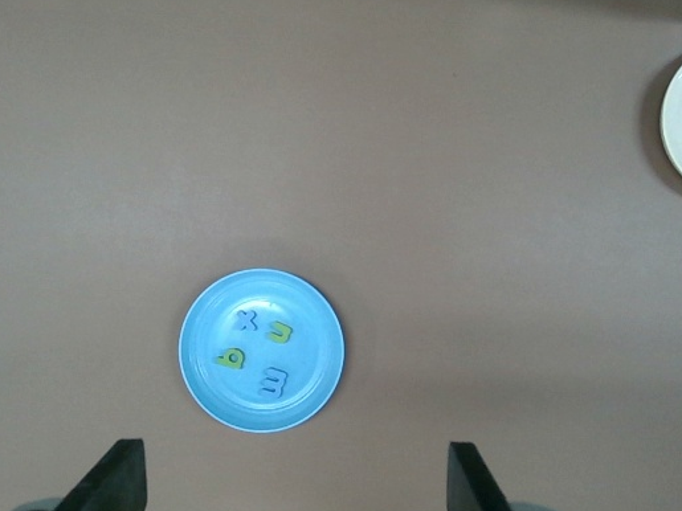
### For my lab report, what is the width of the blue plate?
Around 7.8 inches, I'd say.

